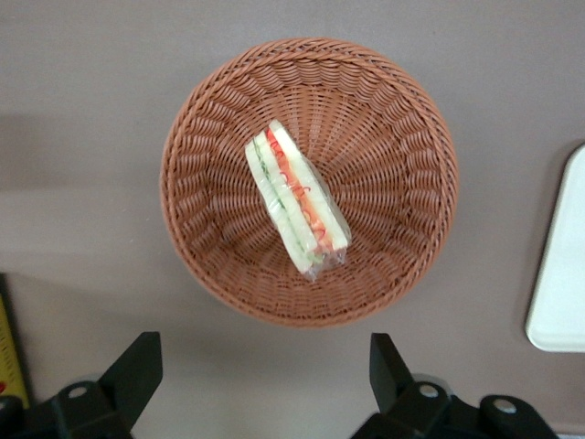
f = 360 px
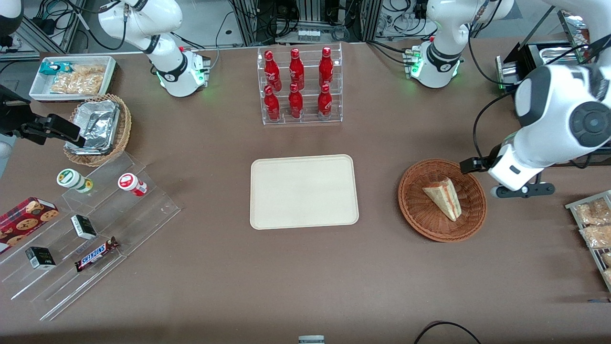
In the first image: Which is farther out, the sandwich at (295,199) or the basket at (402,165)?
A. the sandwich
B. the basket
B
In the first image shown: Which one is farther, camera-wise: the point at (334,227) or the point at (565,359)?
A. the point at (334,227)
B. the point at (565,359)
B
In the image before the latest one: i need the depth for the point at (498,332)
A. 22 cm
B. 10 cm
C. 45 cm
C
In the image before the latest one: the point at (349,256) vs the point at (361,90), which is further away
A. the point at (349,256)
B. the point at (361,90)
A
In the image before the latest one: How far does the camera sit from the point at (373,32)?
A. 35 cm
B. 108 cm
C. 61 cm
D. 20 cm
A
